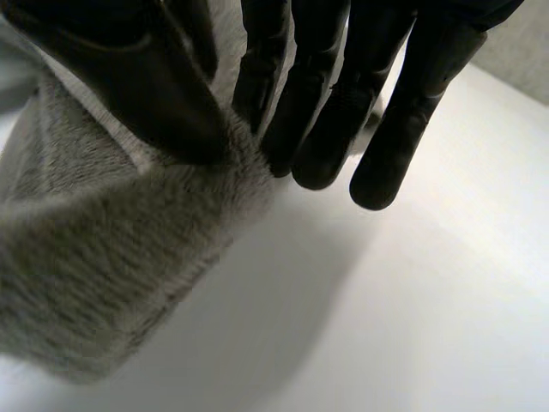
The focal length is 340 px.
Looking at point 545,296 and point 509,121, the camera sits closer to point 545,296.
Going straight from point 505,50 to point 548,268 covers 52.6 cm.
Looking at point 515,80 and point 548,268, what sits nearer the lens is point 548,268.
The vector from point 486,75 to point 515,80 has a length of 5.3 cm.
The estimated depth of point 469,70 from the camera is 60.4 cm.
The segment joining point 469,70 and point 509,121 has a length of 17.2 cm.
